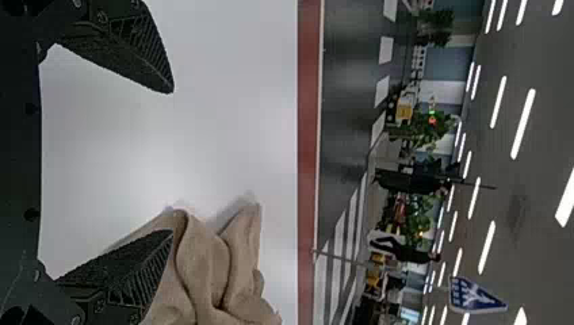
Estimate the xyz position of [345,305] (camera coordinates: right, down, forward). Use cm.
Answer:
(134.1, 329.1, 666.6)

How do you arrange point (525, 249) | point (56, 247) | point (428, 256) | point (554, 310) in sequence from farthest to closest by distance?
1. point (428, 256)
2. point (525, 249)
3. point (554, 310)
4. point (56, 247)

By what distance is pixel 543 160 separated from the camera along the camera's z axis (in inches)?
167.95

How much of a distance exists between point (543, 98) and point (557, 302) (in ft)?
10.048

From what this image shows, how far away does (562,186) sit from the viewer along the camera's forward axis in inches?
143.37

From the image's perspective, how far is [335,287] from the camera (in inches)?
207.27

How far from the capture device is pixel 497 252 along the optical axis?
5652 millimetres

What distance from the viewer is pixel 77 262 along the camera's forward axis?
0.228m

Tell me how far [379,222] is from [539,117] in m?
6.110

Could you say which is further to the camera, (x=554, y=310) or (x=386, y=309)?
(x=386, y=309)

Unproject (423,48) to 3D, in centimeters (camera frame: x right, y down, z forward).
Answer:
(595.5, -497.4, 1276.6)

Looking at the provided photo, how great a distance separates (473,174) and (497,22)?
15.222ft

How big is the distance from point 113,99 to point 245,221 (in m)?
0.239

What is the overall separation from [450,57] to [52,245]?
48.683 ft

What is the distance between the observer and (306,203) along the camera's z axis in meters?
3.225

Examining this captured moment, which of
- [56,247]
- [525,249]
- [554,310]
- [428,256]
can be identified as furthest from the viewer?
[428,256]

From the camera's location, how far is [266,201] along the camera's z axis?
0.508m

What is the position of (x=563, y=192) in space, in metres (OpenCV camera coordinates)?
(3.414, 0.389, 3.584)

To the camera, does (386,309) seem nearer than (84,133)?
No

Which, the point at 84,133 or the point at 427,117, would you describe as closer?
the point at 84,133

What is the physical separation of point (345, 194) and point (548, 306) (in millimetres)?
2922

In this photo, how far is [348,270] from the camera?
625.0cm

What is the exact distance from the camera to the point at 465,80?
1234.5 cm
